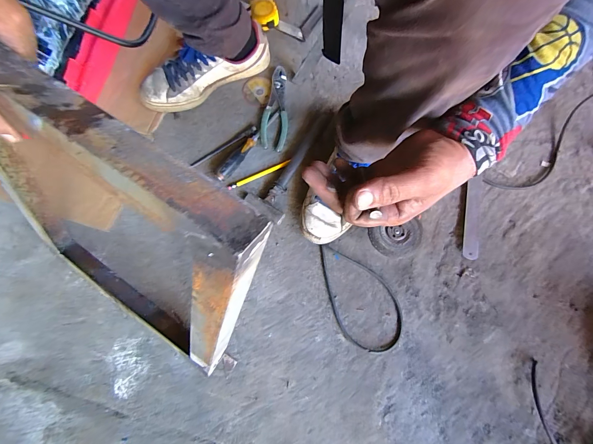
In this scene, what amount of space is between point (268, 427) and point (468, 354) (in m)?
0.365

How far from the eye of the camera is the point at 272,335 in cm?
51.0

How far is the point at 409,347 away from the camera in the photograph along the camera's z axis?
0.501 metres

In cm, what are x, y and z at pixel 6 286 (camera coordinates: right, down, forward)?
(-54.4, 12.2, 53.4)

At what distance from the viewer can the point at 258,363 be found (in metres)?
0.499

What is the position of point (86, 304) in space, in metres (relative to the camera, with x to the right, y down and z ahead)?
(-0.386, 0.153, 0.524)

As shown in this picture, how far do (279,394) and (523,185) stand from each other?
62.0cm

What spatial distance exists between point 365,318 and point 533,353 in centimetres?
29.7

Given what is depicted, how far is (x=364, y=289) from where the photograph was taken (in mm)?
526

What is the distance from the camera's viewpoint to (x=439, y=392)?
19.07 inches

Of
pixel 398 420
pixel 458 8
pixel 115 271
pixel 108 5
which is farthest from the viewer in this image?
pixel 108 5

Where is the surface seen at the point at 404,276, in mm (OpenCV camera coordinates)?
(202, 102, 532)

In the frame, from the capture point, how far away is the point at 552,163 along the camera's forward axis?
587 millimetres

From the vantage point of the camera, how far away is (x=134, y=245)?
1.798 feet

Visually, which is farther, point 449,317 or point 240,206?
point 449,317

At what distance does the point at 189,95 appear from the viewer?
0.578 m

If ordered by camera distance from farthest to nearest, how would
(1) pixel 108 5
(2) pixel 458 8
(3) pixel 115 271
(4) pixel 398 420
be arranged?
(1) pixel 108 5, (3) pixel 115 271, (4) pixel 398 420, (2) pixel 458 8

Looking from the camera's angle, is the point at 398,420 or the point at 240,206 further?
the point at 398,420

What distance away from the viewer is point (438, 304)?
518 millimetres

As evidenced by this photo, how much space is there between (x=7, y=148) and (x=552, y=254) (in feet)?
2.904

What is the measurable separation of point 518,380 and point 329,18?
0.633 metres

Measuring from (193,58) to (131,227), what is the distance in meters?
0.347
